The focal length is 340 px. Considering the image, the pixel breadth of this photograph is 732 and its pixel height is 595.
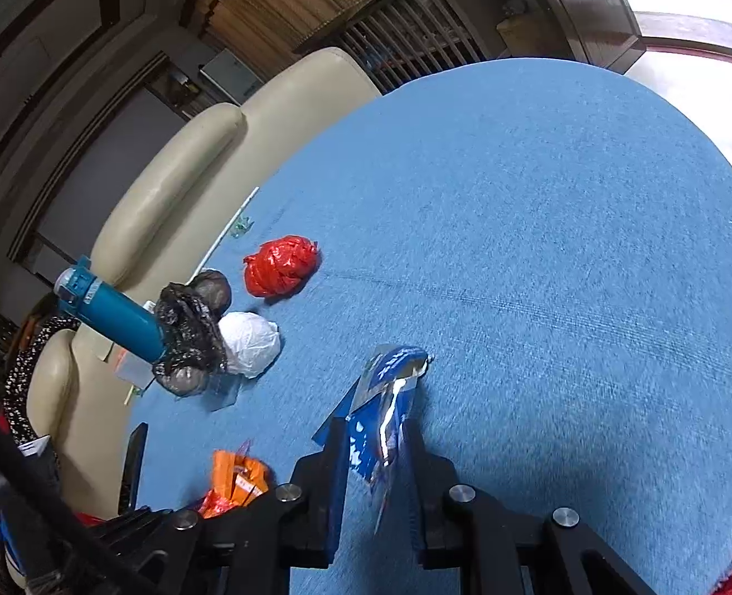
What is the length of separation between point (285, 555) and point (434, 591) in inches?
3.61

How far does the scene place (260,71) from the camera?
3.581m

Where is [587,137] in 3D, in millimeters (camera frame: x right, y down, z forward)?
(164, -126, 199)

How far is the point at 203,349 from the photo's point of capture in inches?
9.79

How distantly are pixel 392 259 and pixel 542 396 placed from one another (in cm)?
15.3

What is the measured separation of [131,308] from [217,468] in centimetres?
29.4

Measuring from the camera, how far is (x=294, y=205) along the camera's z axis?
47.9 centimetres

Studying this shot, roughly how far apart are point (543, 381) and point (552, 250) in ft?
0.254

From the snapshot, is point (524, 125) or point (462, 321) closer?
point (462, 321)

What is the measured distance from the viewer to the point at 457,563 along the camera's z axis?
0.190 ft

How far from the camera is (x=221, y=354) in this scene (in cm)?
24.6

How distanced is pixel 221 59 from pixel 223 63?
0.064 m

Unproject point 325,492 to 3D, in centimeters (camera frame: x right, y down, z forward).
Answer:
(-1.0, 4.8, 7.5)

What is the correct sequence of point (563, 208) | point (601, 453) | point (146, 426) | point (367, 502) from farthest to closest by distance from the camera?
point (146, 426)
point (563, 208)
point (367, 502)
point (601, 453)

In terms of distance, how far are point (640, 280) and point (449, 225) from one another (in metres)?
0.138

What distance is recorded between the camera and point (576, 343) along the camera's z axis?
13.2cm

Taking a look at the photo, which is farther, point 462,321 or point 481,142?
point 481,142

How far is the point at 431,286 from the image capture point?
0.212 metres

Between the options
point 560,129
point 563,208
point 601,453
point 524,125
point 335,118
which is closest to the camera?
point 601,453

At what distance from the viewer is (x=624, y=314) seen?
122 millimetres

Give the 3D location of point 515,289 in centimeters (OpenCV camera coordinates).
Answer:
(7.9, -0.6, 17.0)

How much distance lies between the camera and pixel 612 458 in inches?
3.69

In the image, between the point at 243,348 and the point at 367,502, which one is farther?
the point at 243,348
